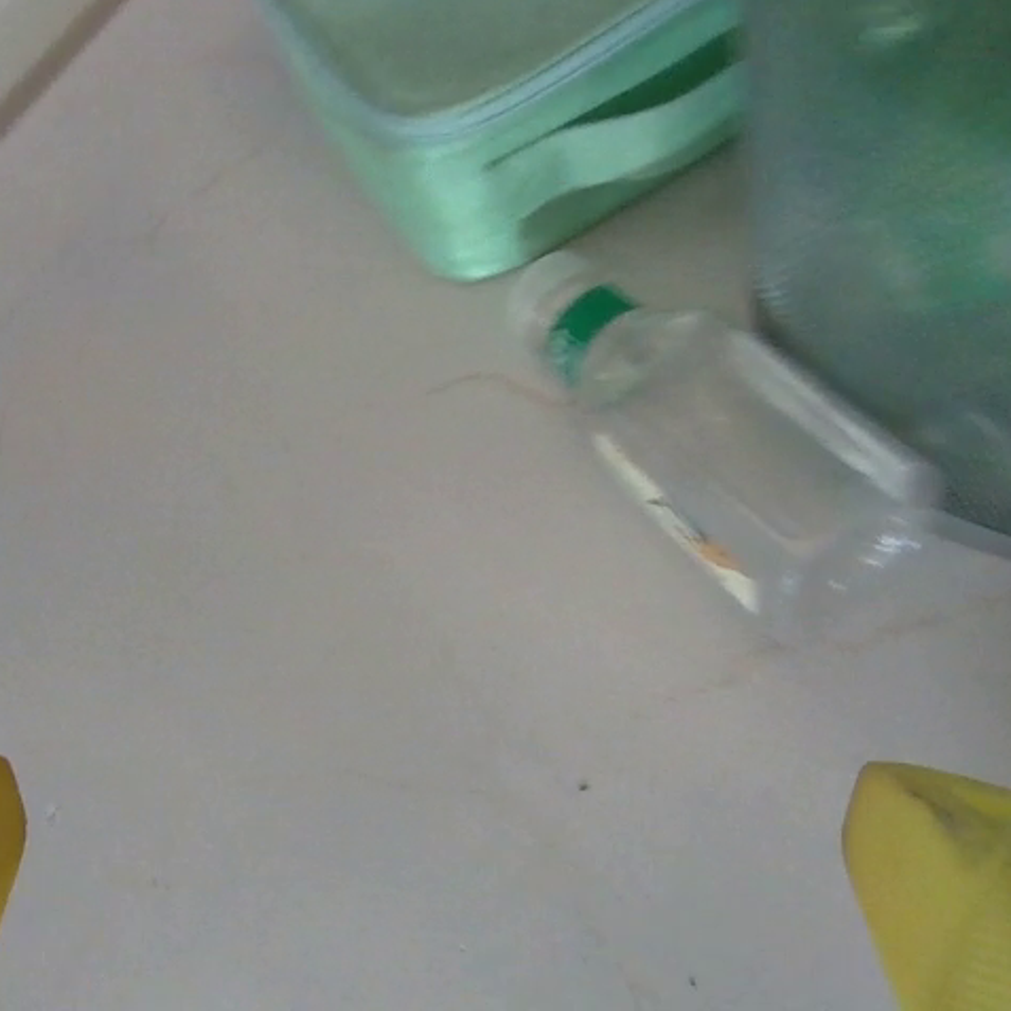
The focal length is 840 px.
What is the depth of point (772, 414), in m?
0.248
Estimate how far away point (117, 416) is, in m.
0.408
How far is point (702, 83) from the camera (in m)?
0.308
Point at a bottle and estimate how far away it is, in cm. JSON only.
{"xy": [787, 492], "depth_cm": 23.6}
